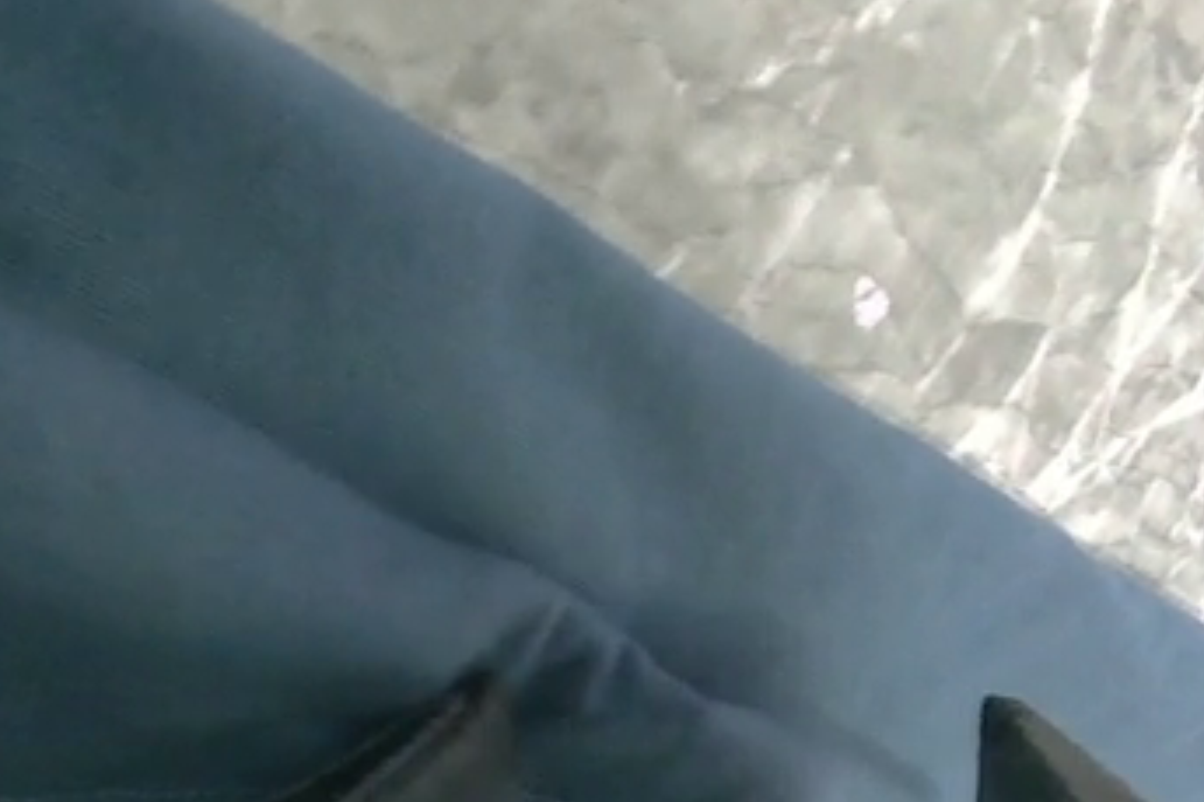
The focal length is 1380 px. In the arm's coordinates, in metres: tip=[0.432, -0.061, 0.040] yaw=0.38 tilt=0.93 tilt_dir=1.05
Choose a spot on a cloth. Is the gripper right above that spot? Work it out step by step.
Cloth: at (152, 411)
Where the gripper would land: (649, 680)
Error right in the picture ≈ -0.050 m
Error up in the picture ≈ 0.042 m
Picture right, in the arm's axes = (cos(yaw), sin(yaw)) = (cos(0.38), sin(0.38)) = (0.929, 0.371)
Picture up, in the arm's axes = (-sin(yaw), cos(yaw)) = (-0.371, 0.929)
Move = error right * picture right + error up * picture up = -0.050 * (0.929, 0.371) + 0.042 * (-0.371, 0.929) = (-0.062, 0.020) m
Target = tip + move = (0.432, -0.061) + (-0.062, 0.020) = (0.370, -0.041) m
Length of the move = sqrt((-0.062)^2 + 0.020^2) = 0.065 m
Lined up (within 0.02 m)? 0.065 >= 0.02, so no
